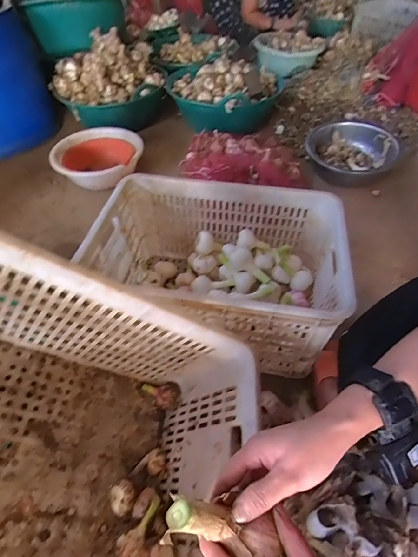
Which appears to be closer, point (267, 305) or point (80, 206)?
point (267, 305)

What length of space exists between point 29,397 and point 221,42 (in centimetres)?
197.7

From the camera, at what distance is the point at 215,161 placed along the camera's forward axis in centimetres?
115.5

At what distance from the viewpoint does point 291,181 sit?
1083mm

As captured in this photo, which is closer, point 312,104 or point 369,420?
point 369,420

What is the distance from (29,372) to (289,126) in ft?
4.641

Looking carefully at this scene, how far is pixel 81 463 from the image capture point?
54.4cm

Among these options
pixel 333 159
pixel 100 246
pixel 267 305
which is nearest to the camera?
pixel 267 305

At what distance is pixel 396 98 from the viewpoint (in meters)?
1.716

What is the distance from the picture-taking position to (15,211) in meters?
1.136

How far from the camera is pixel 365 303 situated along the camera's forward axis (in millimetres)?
936

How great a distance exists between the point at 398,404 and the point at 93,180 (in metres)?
1.135

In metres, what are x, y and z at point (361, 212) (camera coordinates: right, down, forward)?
(0.572, -0.245, 1.139)

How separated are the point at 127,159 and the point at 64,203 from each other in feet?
1.024

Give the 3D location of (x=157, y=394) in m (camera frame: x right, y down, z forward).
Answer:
(-0.111, 0.253, 0.657)

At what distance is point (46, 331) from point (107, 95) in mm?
1233

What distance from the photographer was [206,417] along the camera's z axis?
55.2 centimetres

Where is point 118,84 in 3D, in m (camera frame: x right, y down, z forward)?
(-0.401, -0.861, 1.377)

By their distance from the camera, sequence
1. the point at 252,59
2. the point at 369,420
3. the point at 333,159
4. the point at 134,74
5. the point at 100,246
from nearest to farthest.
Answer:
the point at 369,420, the point at 100,246, the point at 333,159, the point at 134,74, the point at 252,59

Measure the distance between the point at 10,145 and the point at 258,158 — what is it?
1147mm

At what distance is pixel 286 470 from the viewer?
9.60 inches

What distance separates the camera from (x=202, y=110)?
132.3cm

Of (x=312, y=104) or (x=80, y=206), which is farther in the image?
(x=312, y=104)
